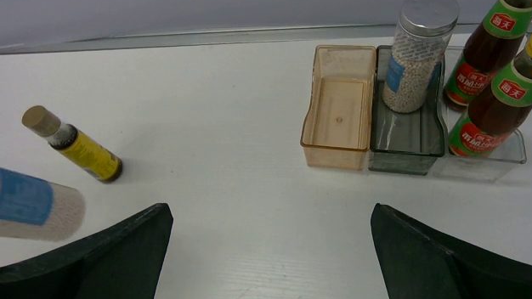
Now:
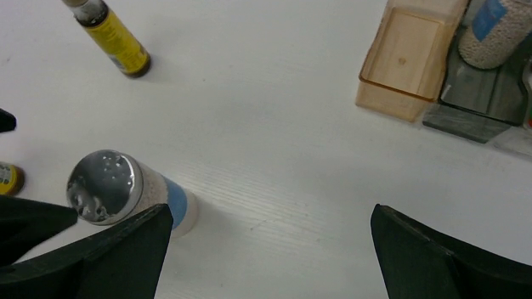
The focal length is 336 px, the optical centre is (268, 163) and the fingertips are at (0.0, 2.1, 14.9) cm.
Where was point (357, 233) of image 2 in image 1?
[335, 281]
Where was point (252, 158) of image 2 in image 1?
[225, 233]
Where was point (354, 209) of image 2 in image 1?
[327, 259]
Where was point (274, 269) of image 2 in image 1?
out of view
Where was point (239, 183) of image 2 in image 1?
[217, 259]
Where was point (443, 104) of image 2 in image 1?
[375, 151]
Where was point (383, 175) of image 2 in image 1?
[345, 222]
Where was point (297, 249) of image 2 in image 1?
out of view
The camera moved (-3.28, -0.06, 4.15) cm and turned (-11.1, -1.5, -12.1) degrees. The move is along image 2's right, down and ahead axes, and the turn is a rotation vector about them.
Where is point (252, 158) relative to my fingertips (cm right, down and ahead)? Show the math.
Same point in image 1: (225, 233)
Lens distortion: small
Corrected for the turn = (225, 233) rotated by (11.1, 1.5, 12.1) degrees = (228, 158)
Parallax in x = 228 - 252 = -24 px
Pixels from centre = 228 - 268 = -40 px
Depth = (focal length × move right - pixels from centre × move ahead) / parallax = (336 × (-3.28) - (-40) × 4.15) / (-24) = (-1102.08 - (-166)) / (-24) = -936.08 / (-24) = 39.0 cm
Right of the camera = (x - centre x) × depth / focal length = (252 - 268) × 39.0 / 336 = -1.9 cm
Down from the camera = (y - centre y) × depth / focal length = (158 - 163) × 39.0 / 336 = -0.6 cm
Offset = (right, down, depth) - fingertips = (-1.9, -0.6, 39.0) - (0.0, 2.1, 14.9) = (-1.9, -2.7, 24.1) cm
Between the fingers? no
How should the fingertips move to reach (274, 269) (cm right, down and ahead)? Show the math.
Same point in image 1: out of view, so can't triangulate
Depth ≈ 36.0 cm
Right of the camera = (x - centre x) × depth / focal length = (274 - 268) × 36.0 / 336 = 0.6 cm
Down from the camera = (y - centre y) × depth / focal length = (269 - 163) × 36.0 / 336 = 11.4 cm
Offset = (right, down, depth) - fingertips = (0.6, 11.4, 36.0) - (0.0, 2.1, 14.9) = (0.6, 9.3, 21.1) cm
Between the fingers? no
